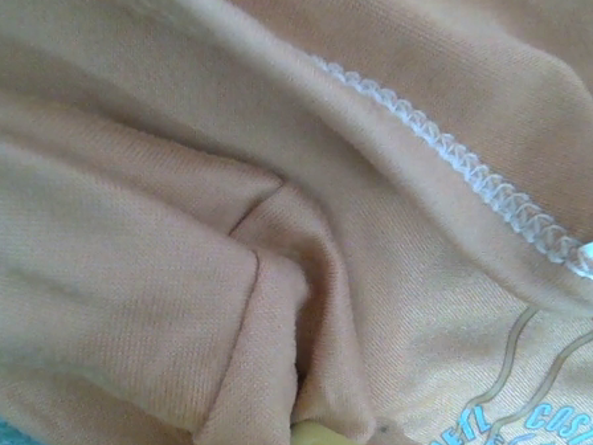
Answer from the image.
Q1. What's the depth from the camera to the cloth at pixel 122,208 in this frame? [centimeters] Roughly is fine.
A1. 7 cm

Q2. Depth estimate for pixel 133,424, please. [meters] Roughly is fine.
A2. 0.08 m

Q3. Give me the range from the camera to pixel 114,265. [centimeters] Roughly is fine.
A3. 7 cm

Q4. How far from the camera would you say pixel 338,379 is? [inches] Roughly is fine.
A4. 3 in

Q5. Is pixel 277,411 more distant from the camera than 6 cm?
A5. Yes

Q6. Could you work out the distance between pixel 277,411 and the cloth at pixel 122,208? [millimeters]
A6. 37 mm

